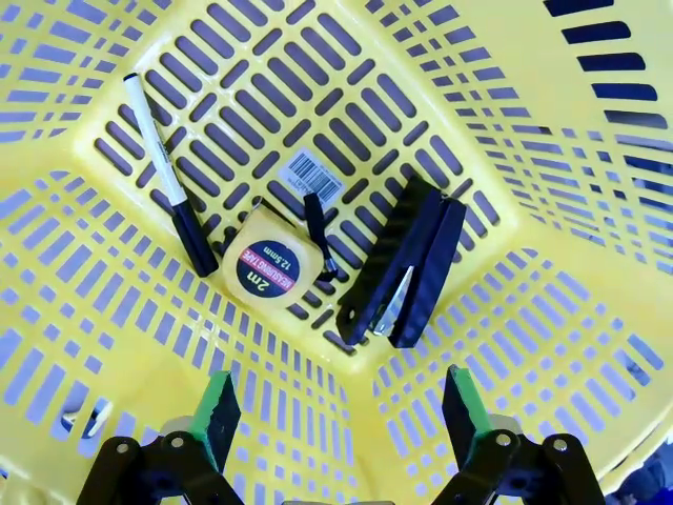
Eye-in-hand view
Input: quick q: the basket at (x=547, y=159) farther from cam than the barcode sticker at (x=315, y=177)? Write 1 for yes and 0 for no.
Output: 0
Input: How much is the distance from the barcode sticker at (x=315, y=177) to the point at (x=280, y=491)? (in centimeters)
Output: ~18.6 centimeters.
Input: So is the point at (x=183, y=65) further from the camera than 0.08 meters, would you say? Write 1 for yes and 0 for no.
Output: 1
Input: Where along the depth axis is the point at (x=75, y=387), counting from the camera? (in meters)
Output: ~0.122 meters.
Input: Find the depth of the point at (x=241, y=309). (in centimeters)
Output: ~25.5 centimeters.
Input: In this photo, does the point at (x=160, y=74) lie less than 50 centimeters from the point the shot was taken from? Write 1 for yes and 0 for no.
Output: 1
